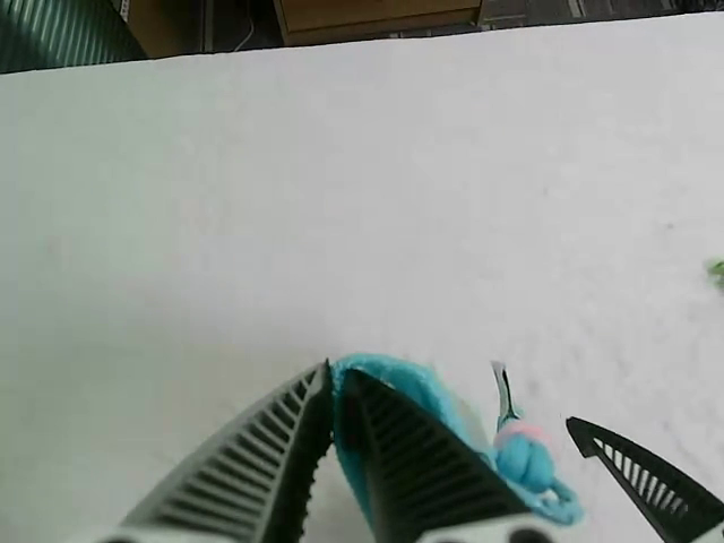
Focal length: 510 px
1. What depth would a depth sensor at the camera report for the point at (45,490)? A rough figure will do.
Around 273 millimeters.
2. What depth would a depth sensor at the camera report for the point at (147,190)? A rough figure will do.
Around 293 millimeters.
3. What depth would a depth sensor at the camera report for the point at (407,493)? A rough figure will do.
Around 85 millimeters.
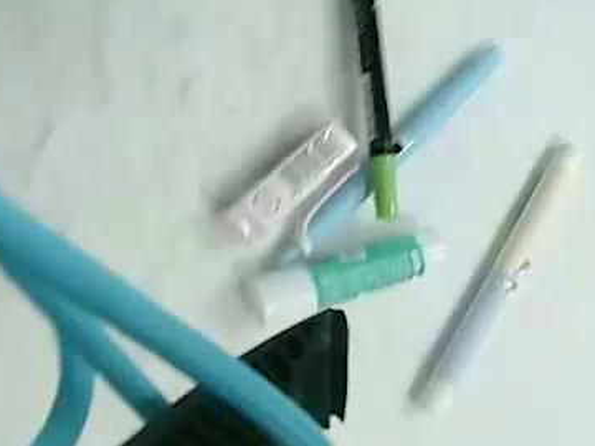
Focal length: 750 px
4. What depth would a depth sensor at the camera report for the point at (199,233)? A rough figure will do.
Around 287 millimeters.
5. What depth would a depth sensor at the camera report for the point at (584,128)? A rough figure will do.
Around 355 millimeters.
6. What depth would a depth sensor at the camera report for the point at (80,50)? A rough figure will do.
Around 276 millimeters.
